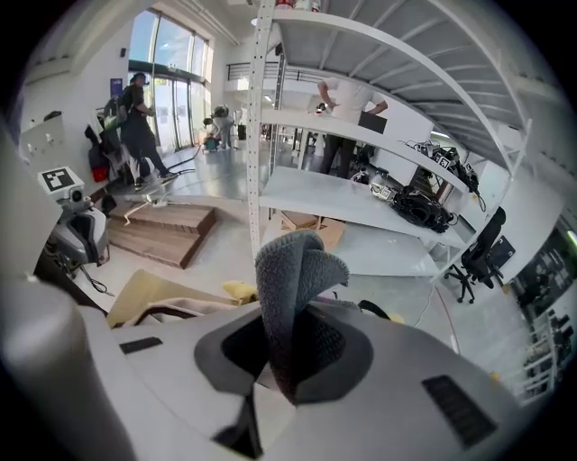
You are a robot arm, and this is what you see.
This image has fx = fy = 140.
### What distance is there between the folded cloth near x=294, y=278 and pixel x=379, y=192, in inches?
42 in

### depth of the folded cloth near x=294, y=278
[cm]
7 cm

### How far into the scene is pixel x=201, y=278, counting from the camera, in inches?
38 in

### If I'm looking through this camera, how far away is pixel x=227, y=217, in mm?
1450 mm

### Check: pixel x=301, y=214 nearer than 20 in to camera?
No

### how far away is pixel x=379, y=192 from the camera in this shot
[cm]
85 cm

